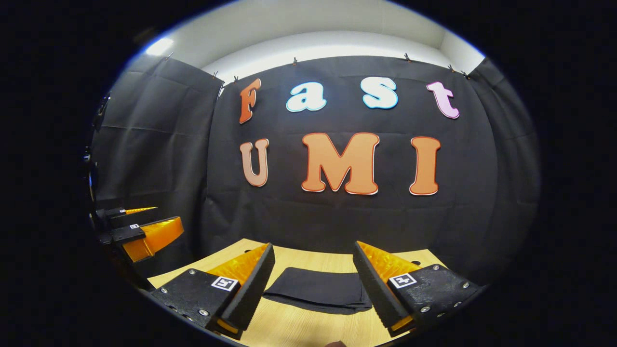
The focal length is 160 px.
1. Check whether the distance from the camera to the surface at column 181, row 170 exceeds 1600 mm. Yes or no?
No
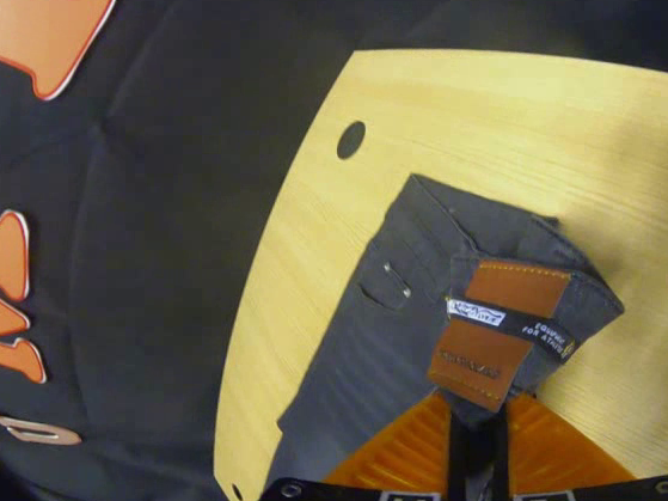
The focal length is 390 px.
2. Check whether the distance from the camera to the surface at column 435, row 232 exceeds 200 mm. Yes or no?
Yes
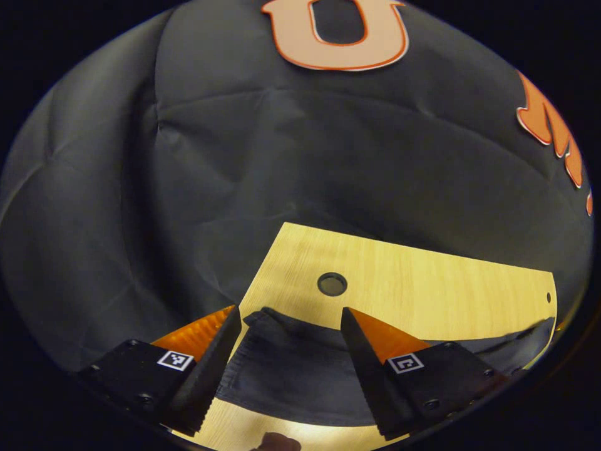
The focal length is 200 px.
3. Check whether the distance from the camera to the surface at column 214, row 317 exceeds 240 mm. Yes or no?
No
